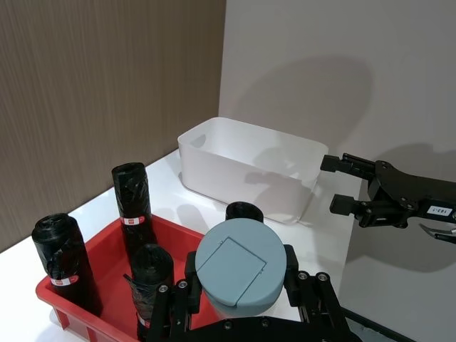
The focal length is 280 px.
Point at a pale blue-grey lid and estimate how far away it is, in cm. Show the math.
Position in the image: (239, 267)
Edges: (195, 267), (286, 267)
Span in the image = 286 − 195 = 91 px
Actual span ≈ 5.1 cm
Depth = focal length × actual span / span in the image = 280 × 5.1 / 91 = 15.7 cm
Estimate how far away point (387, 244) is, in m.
0.87
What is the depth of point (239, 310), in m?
0.15
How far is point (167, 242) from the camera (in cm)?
44.6
